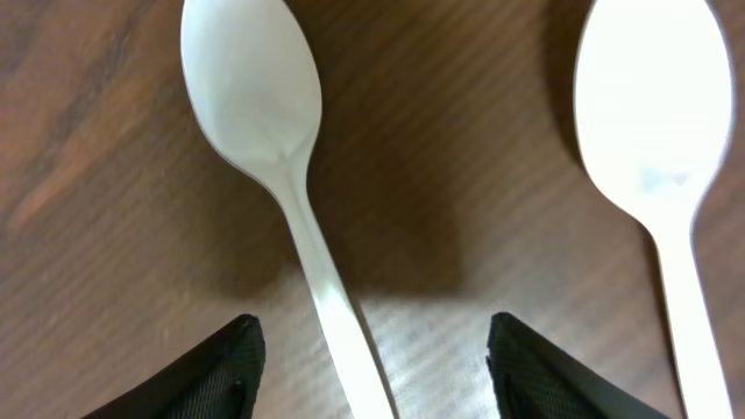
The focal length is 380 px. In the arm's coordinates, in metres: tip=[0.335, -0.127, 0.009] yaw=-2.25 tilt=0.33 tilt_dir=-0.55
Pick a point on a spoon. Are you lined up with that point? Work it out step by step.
Spoon: at (653, 76)
Where the gripper would land: (371, 313)
Error right in the image ≈ 0.075 m
Error up in the image ≈ 0.070 m
Image right, in the arm's axes = (cos(yaw), sin(yaw)) = (cos(-2.25), sin(-2.25)) = (-0.628, -0.778)
Image up, in the arm's axes = (-sin(yaw), cos(yaw)) = (0.778, -0.628)
Move = error right × image right + error up × image up = 0.075 × (-0.628, -0.778) + 0.070 × (0.778, -0.628) = (0.007, -0.102) m
Target = tip + move = (0.335, -0.127) + (0.007, -0.102) = (0.342, -0.229) m
Distance to move = √(0.007² + (-0.102)²) = 0.102 m
Lined up (within 0.02 m)? 0.102 ≥ 0.02, so no
